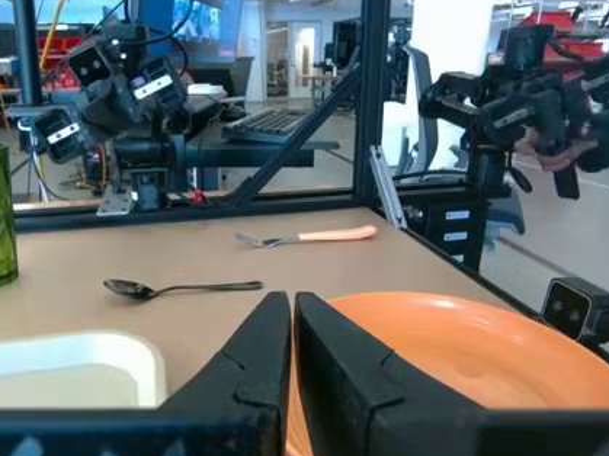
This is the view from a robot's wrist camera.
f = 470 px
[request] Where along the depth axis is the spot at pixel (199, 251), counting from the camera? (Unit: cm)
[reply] 60.7
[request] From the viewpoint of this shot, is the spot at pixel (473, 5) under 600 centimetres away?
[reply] Yes
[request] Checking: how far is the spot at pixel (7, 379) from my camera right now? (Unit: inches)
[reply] 14.1
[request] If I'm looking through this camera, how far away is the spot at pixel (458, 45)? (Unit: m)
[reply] 2.944
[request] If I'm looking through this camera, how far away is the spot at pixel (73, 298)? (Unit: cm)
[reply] 48.4
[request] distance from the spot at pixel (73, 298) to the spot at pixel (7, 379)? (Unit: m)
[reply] 0.135
